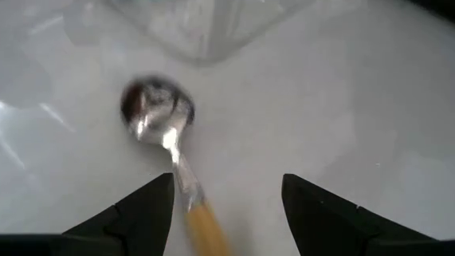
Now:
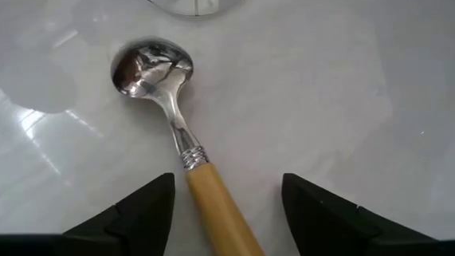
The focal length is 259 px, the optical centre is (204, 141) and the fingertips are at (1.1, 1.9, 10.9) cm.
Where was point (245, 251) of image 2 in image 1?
out of view
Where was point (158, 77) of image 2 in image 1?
[161, 118]
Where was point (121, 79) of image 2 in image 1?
[129, 114]
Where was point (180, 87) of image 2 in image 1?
[183, 130]
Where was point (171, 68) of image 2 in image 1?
[173, 110]
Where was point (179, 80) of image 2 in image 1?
[181, 123]
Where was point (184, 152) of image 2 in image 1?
[184, 189]
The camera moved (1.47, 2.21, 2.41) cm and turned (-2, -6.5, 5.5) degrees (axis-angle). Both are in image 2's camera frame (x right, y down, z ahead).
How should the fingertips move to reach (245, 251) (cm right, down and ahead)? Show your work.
Match in image 1: out of view, so can't triangulate
Depth by eye: about 9.3 cm
Right of the camera = (x - centre x) * depth / focal length = (245 - 204) * 9.3 / 259 = 1.5 cm
Down from the camera = (y - centre y) * depth / focal length = (251 - 141) * 9.3 / 259 = 3.9 cm
Offset = (right, down, depth) - fingertips = (1.5, 3.9, 9.3) - (1.1, 1.9, 10.9) = (0.4, 2.0, -1.6) cm
Between the fingers? maybe
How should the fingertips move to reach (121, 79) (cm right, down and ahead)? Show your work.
Match in image 1: (129, 114)
Lens distortion: small
Without the rotation = (129, 114) rotated by (2, 6.5, -5.5) degrees = (157, 111)
Parallax in x = 157 - 121 = 36 px
Pixels from centre = 157 - 204 = -47 px
Depth = (focal length * move right - pixels from centre * move ahead) / parallax = (259 * 1.47 - (-47) * 2.41) / 36 = (380.73 - (-113.27)) / 36 = 494 / 36 = 13.7 cm
Right of the camera = (x - centre x) * depth / focal length = (121 - 204) * 13.7 / 259 = -4.4 cm
Down from the camera = (y - centre y) * depth / focal length = (79 - 141) * 13.7 / 259 = -3.3 cm
Offset = (right, down, depth) - fingertips = (-4.4, -3.3, 13.7) - (1.1, 1.9, 10.9) = (-5.5, -5.2, 2.8) cm
Between the fingers? no
